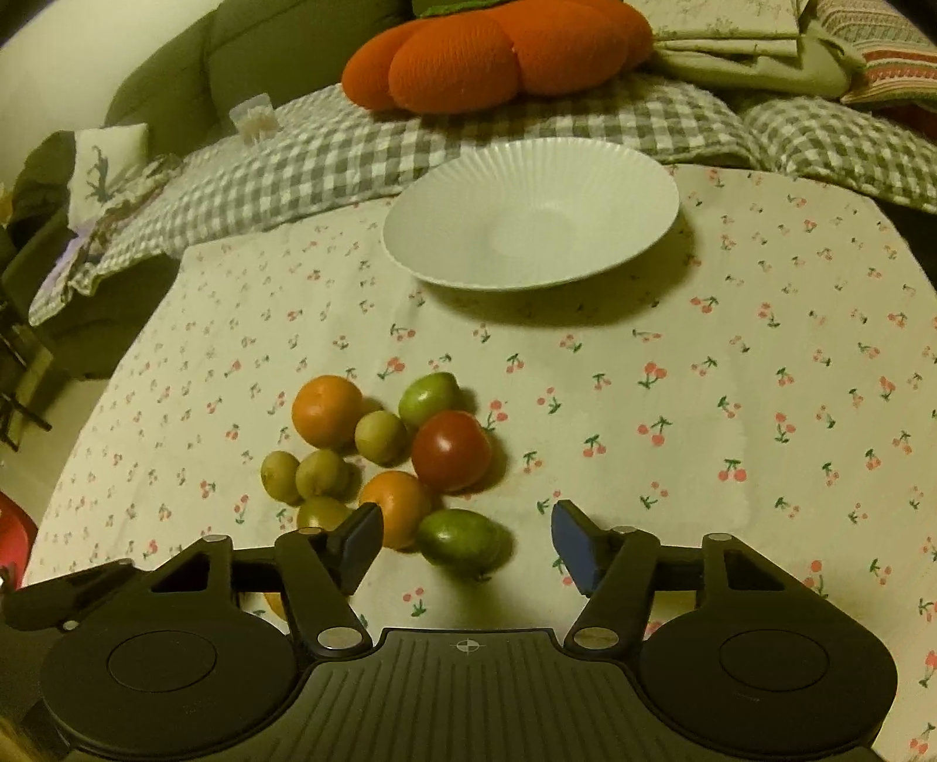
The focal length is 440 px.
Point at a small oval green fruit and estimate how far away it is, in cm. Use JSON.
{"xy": [460, 543], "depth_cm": 17.3}
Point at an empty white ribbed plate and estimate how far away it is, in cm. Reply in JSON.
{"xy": [633, 176], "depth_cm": 28.2}
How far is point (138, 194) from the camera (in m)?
0.700
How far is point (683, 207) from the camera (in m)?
0.295
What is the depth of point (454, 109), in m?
0.348
